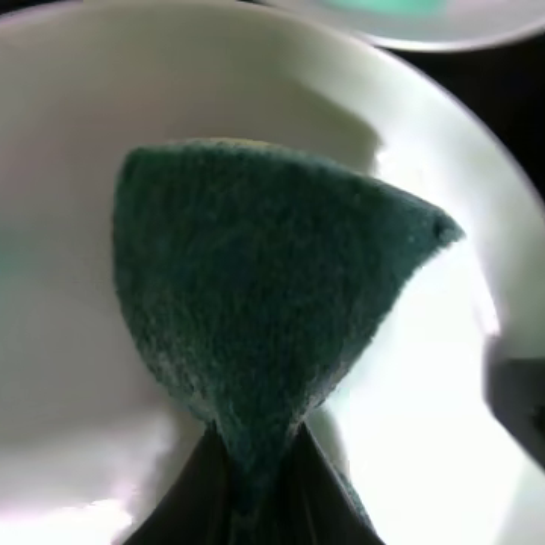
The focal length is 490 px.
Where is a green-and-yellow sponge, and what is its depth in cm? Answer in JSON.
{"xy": [253, 303], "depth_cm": 7.7}
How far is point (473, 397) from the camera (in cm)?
12.9
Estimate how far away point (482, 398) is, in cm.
13.0
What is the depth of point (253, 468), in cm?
7.4
